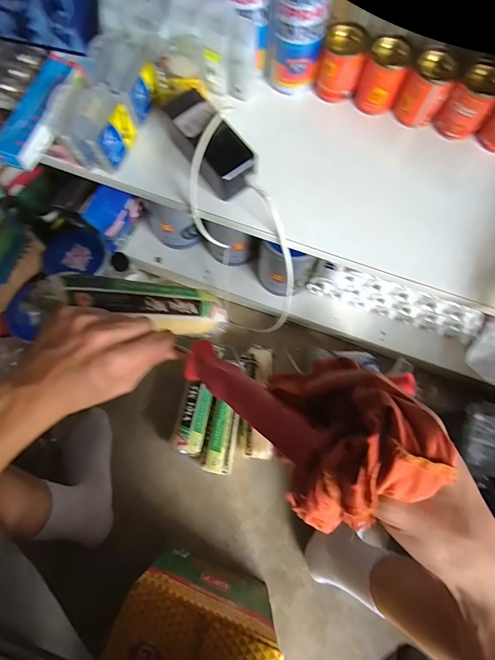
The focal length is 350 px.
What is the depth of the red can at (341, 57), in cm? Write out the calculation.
Edge pixels: (352, 22), (331, 103)
Physical size ≈ 10.9 cm
Apparent size = sqrt((352 - 331)^2 + (103 - 22)^2) = 84 px
Distance from the camera = focal length * physical size / apparent size = 350 * 10.9 / 84 = 45.4 cm
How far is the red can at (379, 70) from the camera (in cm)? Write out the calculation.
Edge pixels: (398, 36), (368, 115)
Physical size ≈ 10.9 cm
Apparent size = sqrt((398 - 368)^2 + (115 - 36)^2) = 85 px
Distance from the camera = focal length * physical size / apparent size = 350 * 10.9 / 85 = 44.9 cm
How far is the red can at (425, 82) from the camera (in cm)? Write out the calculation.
Edge pixels: (445, 49), (406, 126)
Physical size ≈ 11.1 cm
Apparent size = sqrt((445 - 406)^2 + (126 - 49)^2) = 86 px
Distance from the camera = focal length * physical size / apparent size = 350 * 11.1 / 86 = 45.2 cm
